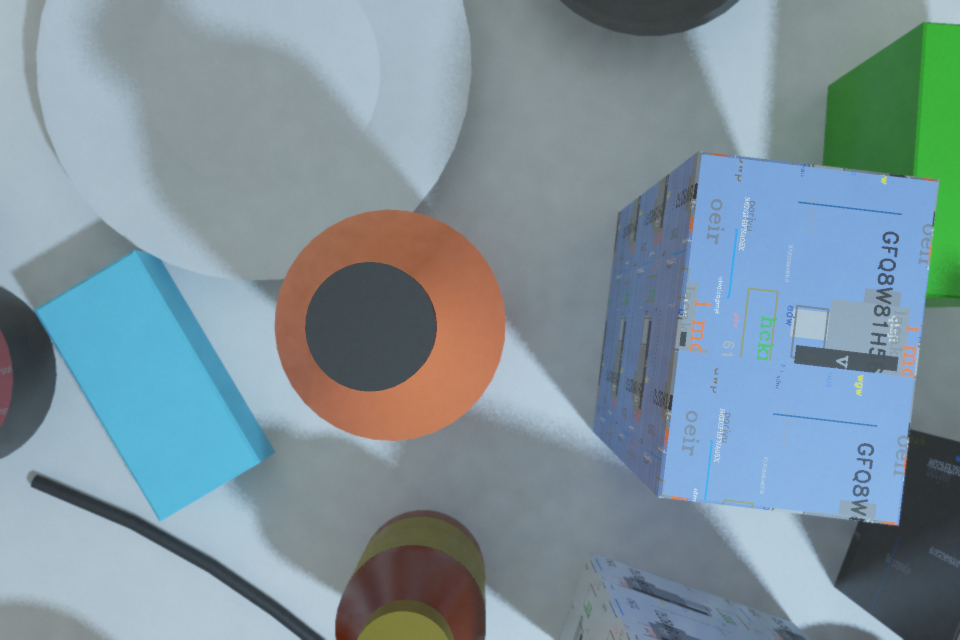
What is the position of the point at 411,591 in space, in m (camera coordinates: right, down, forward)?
(-0.021, 0.085, 0.330)

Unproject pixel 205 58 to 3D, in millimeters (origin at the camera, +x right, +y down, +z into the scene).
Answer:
(-109, -104, 419)

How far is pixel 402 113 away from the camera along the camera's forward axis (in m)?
0.413

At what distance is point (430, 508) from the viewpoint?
1.389 feet

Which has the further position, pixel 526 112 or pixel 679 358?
pixel 526 112

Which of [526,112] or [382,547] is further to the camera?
[526,112]

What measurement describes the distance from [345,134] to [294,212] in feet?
0.123

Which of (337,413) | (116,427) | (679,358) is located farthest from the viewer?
(116,427)

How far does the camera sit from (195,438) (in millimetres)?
392

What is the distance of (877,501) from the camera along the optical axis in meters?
0.267

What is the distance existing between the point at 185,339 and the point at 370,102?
0.118 metres

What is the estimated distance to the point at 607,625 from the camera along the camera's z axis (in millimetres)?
344

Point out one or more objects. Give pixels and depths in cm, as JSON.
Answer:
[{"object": "box", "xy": [768, 335], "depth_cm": 26.7}, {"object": "block", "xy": [154, 381], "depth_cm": 39.2}]

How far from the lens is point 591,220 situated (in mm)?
423

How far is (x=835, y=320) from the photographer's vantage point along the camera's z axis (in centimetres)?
26.7

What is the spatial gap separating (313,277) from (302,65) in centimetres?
16.7

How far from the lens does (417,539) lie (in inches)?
14.42

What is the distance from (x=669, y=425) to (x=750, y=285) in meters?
0.041
